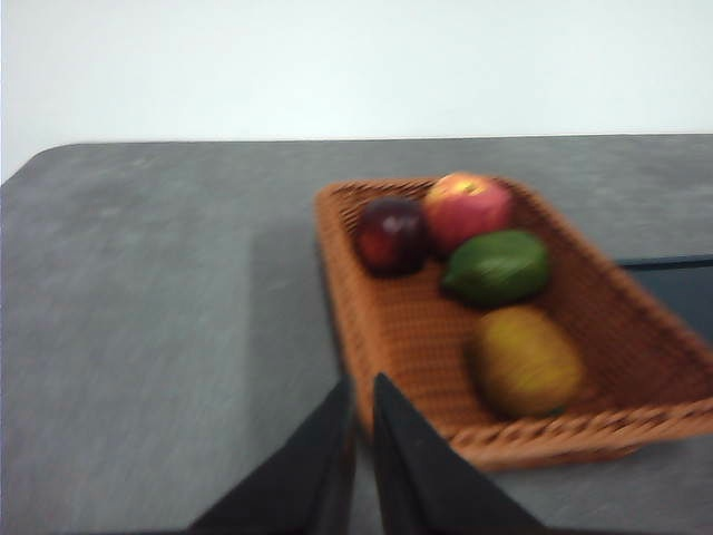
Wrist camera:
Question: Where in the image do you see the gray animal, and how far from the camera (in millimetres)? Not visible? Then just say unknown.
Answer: unknown

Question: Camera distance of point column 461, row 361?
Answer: Approximately 333 millimetres

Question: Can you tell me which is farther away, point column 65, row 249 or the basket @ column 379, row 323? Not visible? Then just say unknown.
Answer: Point column 65, row 249

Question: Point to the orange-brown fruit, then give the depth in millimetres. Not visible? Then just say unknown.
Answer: column 526, row 361, 274 millimetres

